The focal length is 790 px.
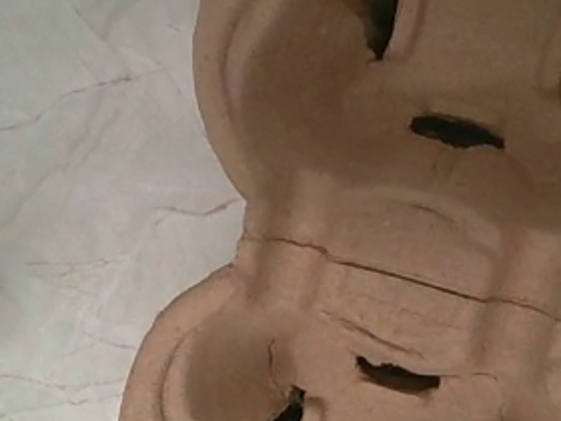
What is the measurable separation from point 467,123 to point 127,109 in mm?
132

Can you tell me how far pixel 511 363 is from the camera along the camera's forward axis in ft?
0.509

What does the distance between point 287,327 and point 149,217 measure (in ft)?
0.324

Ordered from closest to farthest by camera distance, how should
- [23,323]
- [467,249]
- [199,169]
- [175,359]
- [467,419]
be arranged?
[467,249] → [175,359] → [467,419] → [199,169] → [23,323]

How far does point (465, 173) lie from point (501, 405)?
0.202ft

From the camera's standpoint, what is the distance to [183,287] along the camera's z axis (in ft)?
0.897

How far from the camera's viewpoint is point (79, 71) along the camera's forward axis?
281mm

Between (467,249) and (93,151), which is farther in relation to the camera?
(93,151)

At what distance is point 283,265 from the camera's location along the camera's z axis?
0.541 ft

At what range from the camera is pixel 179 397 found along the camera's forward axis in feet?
0.562

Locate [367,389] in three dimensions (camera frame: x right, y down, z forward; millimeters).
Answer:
(22, 46, 196)

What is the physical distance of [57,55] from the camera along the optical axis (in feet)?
0.929

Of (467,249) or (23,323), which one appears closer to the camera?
(467,249)

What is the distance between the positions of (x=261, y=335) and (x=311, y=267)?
3.2 cm

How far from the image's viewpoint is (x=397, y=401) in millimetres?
195

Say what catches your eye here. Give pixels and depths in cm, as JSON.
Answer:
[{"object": "brown pulp two-hole cup carrier", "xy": [417, 191], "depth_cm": 15.5}]

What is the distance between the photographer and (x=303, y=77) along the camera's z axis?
177mm

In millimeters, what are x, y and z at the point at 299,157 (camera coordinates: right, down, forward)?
(4, -11, 169)
